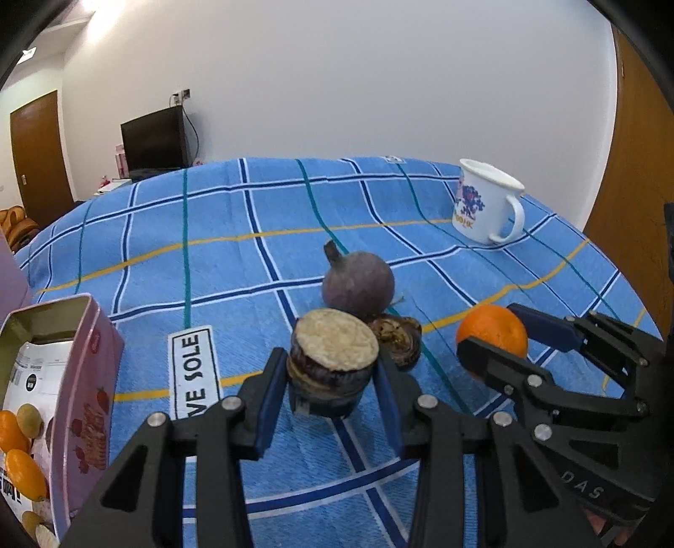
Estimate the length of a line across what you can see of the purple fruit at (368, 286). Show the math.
Physical span: about 4.7 cm
Opposite edges: (327, 273), (393, 295)
Span in pixels = sqrt((393 - 327)^2 + (295 - 273)^2) = 70 px
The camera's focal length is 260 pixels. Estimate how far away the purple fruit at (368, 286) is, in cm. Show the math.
Distance = focal length * physical span / span in pixels = 260 * 4.7 / 70 = 17.5 cm
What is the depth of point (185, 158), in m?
1.321
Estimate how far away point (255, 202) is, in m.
0.285
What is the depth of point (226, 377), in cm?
14.5
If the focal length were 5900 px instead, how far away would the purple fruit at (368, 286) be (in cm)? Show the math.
Distance = focal length * physical span / span in pixels = 5900 * 4.7 / 70 = 396.1 cm
